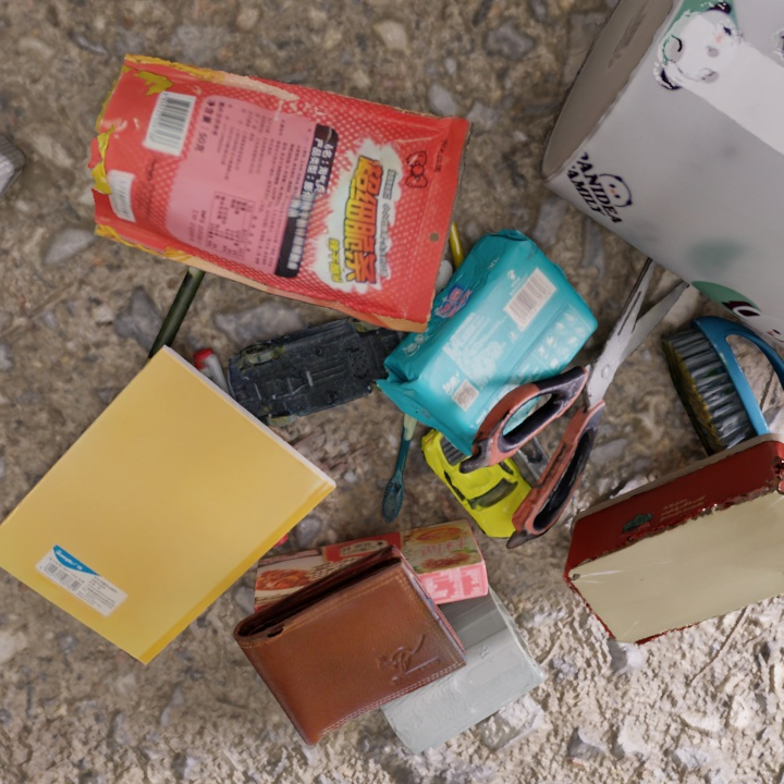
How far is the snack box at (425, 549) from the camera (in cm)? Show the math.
Edge pixels: (254, 599), (483, 556)
Real size ≈ 15.8 cm
Apparent size = √((483 - 254)² + (599 - 556)²) = 233 px
Focal length ≈ 1000 px
Distance from the camera = focal length × real size / apparent size = 1000 × 15.8 / 233 = 67.8 cm
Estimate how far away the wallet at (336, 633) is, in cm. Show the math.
Edge pixels: (266, 688), (432, 602)
Real size ≈ 11.9 cm
Apparent size = √((432 - 266)² + (688 - 602)²) = 187 px
Distance from the camera = focal length × real size / apparent size = 1000 × 11.9 / 187 = 63.6 cm
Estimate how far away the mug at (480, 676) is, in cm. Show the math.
Edge pixels: (382, 710), (517, 630)
Real size ≈ 11.3 cm
Apparent size = √((517 - 382)² + (710 - 630)²) = 157 px
Distance from the camera = focal length × real size / apparent size = 1000 × 11.3 / 157 = 72.0 cm
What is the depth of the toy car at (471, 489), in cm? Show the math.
Edge pixels: (429, 431), (513, 533)
Real size ≈ 9.2 cm
Apparent size = √((513 - 429)² + (533 - 431)²) = 132 px
Distance from the camera = focal length × real size / apparent size = 1000 × 9.2 / 132 = 69.7 cm
